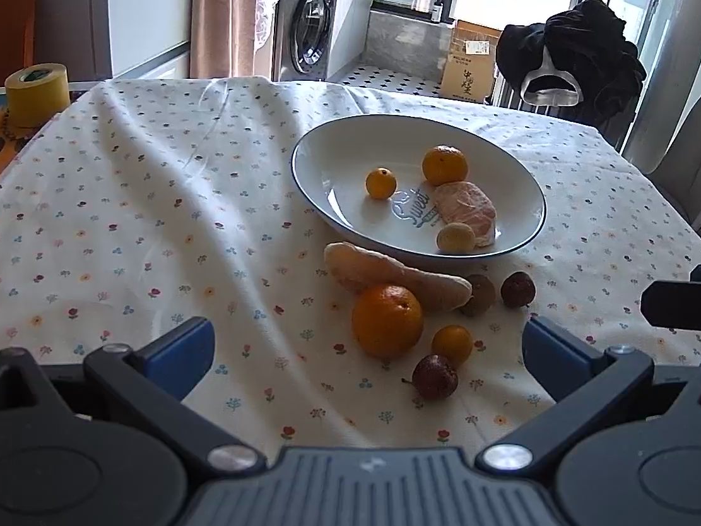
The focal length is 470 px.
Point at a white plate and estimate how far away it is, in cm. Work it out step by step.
Position in the image: (338, 148)
Endpoints: (296, 145), (540, 234)
Size in pixels = √((540 - 296)² + (234 - 145)²) = 260 px
Physical size ≈ 20.6 cm
Distance = focal length × physical size / size in pixels = 470 × 20.6 / 260 = 37.2 cm
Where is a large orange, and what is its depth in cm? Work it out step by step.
Position in the image: (387, 320)
Endpoints: (379, 359), (395, 285)
Size in pixels = √((395 - 379)² + (359 - 285)²) = 76 px
Physical size ≈ 4.3 cm
Distance = focal length × physical size / size in pixels = 470 × 4.3 / 76 = 26.6 cm
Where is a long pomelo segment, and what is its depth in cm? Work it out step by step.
Position in the image: (398, 274)
Endpoints: (324, 259), (466, 302)
Size in pixels = √((466 - 324)² + (302 - 259)²) = 148 px
Physical size ≈ 9.0 cm
Distance = focal length × physical size / size in pixels = 470 × 9.0 / 148 = 28.6 cm
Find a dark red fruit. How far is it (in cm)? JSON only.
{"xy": [434, 377], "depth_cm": 23.9}
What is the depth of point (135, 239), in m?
0.312
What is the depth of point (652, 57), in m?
1.359
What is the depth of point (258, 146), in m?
0.443
